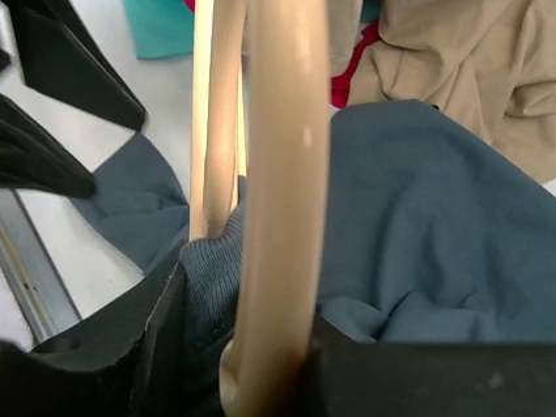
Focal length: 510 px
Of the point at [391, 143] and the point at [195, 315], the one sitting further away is the point at [391, 143].
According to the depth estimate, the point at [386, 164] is 457 mm from the camera.
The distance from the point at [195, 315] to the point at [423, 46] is 435 mm.
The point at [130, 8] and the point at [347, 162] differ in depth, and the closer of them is the point at [347, 162].
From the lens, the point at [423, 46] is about 475 mm away.
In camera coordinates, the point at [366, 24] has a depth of 517 mm.
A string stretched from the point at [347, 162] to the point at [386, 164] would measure 34 mm.
